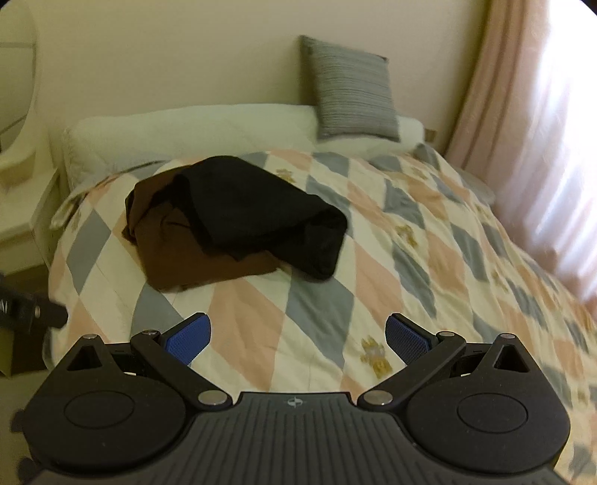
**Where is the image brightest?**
At the curtain on the right

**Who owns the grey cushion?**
I can't tell from the photo who owns it.

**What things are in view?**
Bed, patterned bedspread, cushion, dark cloth items, curtain, gripper

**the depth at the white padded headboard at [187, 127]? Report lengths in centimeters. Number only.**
71.0

